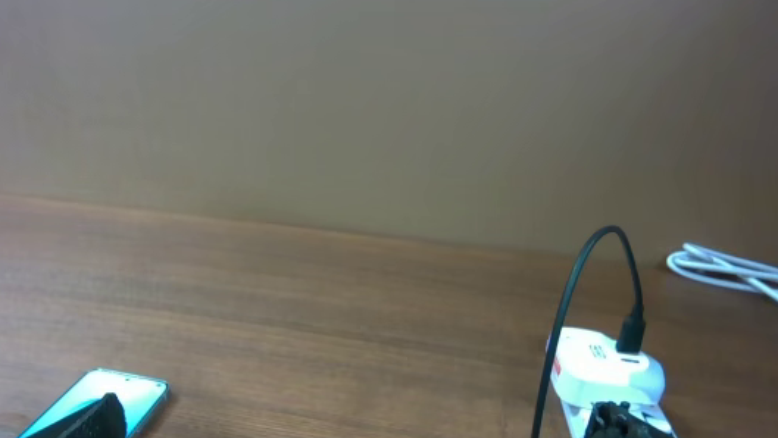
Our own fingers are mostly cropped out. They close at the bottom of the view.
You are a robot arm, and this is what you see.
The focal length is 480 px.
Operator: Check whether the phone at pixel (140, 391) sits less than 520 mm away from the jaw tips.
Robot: Yes.
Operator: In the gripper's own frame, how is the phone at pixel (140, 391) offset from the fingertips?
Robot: 158 mm to the left, 166 mm down, 198 mm forward.
